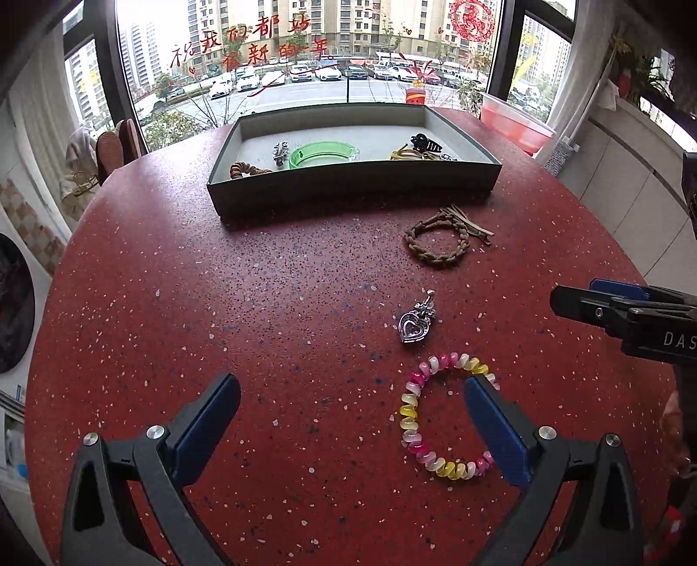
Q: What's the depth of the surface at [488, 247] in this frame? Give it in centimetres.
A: 20.6 cm
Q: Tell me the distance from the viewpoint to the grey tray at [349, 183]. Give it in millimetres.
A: 221 mm
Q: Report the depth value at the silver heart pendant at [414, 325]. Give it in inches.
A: 6.2 in
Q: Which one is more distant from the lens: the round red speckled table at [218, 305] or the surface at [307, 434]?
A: the round red speckled table at [218, 305]
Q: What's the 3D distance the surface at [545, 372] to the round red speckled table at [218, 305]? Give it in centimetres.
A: 22.8 cm
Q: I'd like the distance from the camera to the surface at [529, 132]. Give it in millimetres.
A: 739 mm
